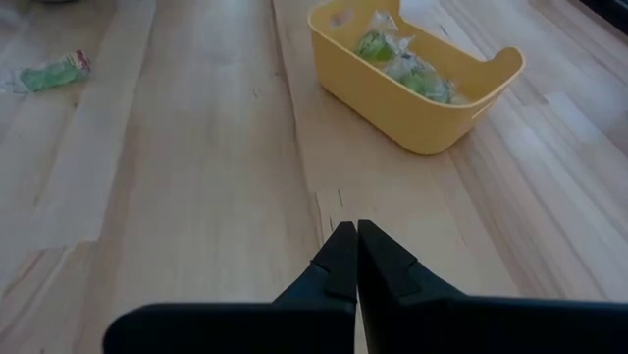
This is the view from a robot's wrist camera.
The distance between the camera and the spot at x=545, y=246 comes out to 205 millimetres.
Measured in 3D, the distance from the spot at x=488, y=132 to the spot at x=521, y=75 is 99 millimetres.
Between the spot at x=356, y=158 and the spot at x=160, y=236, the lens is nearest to the spot at x=160, y=236.
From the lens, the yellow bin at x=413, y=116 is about 219 millimetres away.
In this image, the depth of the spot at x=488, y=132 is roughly 264 millimetres.
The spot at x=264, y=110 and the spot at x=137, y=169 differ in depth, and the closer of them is the spot at x=137, y=169.
